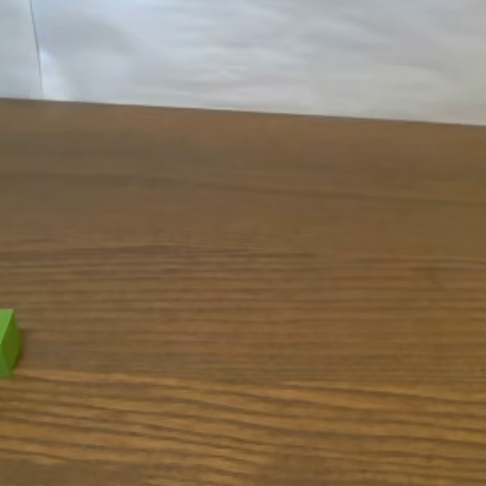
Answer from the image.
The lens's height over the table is 249 millimeters.
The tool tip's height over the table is 169 millimeters.
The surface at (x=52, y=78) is 25 millimeters above the table.
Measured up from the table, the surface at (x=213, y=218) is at 0 millimeters.
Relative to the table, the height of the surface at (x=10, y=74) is 27 millimeters.
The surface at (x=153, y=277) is 0 millimeters above the table.
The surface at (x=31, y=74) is 29 millimeters above the table.
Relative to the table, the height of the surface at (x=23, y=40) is 67 millimeters.
